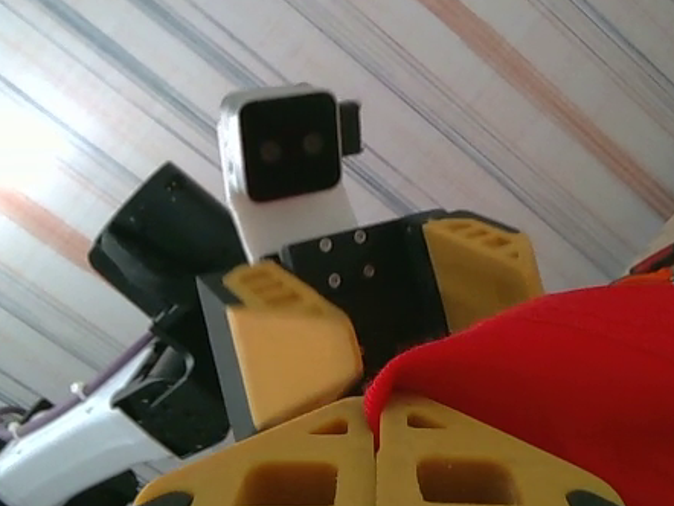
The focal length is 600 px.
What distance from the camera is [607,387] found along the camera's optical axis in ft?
0.316

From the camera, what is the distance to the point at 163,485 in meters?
0.069

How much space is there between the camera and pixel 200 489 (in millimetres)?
67

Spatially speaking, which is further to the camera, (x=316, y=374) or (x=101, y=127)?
(x=101, y=127)

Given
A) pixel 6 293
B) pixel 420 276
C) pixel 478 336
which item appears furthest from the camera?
pixel 6 293

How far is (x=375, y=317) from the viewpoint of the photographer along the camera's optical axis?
24.9 centimetres

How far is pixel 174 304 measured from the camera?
1.050 feet

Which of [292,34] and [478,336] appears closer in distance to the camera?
[478,336]

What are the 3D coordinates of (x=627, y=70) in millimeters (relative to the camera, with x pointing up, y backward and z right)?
(231, -722, 369)

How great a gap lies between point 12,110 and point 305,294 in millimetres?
694

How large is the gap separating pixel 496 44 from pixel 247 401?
0.656 m

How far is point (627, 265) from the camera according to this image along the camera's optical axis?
2.601ft

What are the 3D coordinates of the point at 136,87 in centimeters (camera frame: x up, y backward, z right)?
(20.0, -72.4, -24.1)

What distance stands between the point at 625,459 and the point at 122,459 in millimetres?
372

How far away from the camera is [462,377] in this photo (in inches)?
3.65

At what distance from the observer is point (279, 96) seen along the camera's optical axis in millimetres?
227

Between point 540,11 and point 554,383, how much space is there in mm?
719

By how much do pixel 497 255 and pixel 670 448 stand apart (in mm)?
108

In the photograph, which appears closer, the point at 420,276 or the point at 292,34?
the point at 420,276

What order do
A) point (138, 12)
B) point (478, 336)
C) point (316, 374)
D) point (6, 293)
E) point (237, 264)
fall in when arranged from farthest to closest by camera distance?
point (6, 293), point (138, 12), point (237, 264), point (316, 374), point (478, 336)

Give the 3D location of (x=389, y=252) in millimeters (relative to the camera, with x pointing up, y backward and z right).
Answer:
(1, -252, 22)

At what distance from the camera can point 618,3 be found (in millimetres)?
699

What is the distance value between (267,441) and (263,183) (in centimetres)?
16.7
